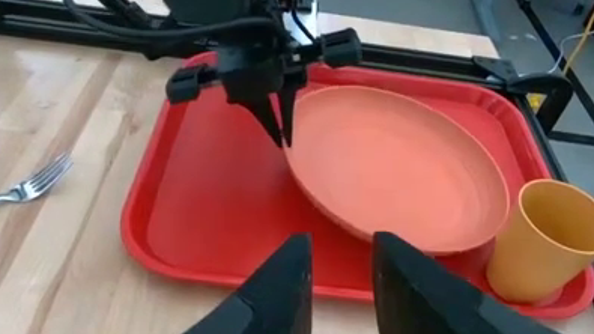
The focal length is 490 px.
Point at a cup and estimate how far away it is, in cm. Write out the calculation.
Location: (549, 241)
Edge pixels: (509, 210), (575, 276)
Span in the image = √((575 − 509)² + (276 − 210)²) = 93 px
True span ≈ 7.1 cm
Depth = focal length × true span ÷ span in the image = 490 × 7.1 ÷ 93 = 37.4 cm
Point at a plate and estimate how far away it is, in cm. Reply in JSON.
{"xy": [402, 166], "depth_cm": 55.0}
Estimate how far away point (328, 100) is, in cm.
57.0
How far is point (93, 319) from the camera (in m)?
0.386
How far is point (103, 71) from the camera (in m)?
0.616
